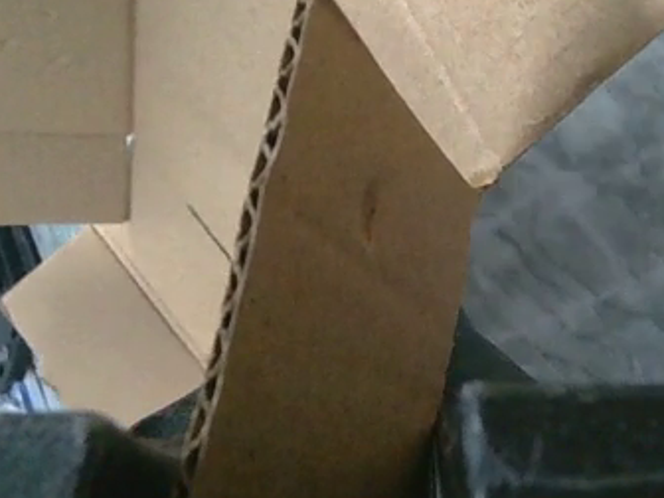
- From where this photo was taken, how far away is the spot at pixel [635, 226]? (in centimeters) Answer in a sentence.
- Measured from the camera, the spot at pixel [635, 226] is 16.2 centimeters away.
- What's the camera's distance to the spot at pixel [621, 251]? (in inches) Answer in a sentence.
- The distance from the camera to the spot at pixel [621, 251] is 6.5 inches.
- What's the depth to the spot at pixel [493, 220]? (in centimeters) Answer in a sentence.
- Seen from the camera, the spot at pixel [493, 220] lies at a depth of 19.4 centimeters.
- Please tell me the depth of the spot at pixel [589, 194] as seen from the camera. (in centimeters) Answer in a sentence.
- The camera sees the spot at pixel [589, 194] at a depth of 17.1 centimeters.
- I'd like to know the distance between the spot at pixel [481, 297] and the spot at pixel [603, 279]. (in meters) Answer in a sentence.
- The vector from the spot at pixel [481, 297] to the spot at pixel [603, 279] has a length of 0.036 meters.
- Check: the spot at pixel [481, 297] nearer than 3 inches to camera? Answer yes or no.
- No
